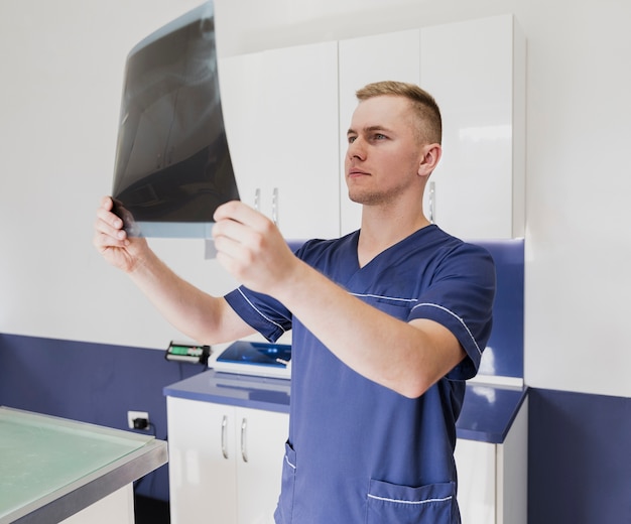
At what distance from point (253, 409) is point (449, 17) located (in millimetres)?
1544

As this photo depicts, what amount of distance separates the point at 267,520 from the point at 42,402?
6.07 ft

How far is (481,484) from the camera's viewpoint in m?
1.91

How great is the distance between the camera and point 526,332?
2328mm

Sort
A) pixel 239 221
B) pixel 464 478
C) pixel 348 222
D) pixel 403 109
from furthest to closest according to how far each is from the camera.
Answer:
1. pixel 348 222
2. pixel 464 478
3. pixel 403 109
4. pixel 239 221

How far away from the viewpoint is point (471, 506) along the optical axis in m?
1.92

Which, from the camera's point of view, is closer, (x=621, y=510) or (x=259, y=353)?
(x=621, y=510)

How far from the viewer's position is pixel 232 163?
90 cm

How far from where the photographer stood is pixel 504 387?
92.4 inches

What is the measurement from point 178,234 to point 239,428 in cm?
151

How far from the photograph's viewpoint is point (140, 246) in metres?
1.12

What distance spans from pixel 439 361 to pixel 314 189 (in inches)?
54.4

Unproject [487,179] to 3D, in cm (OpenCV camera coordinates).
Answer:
(54, -26, 207)

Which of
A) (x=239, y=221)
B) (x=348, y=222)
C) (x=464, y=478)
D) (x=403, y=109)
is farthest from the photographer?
(x=348, y=222)

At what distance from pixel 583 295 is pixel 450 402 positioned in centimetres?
114

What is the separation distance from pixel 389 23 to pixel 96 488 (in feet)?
6.21

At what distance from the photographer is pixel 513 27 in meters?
2.00

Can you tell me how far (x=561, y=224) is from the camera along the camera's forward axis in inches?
88.5

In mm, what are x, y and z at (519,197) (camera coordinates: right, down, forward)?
(669, -213, 2172)

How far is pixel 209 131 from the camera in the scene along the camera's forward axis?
87 cm

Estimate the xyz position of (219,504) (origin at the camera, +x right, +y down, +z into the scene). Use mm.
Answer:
(-344, 866, 2367)

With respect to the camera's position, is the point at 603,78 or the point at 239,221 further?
the point at 603,78

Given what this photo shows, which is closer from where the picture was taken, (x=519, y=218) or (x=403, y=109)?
(x=403, y=109)
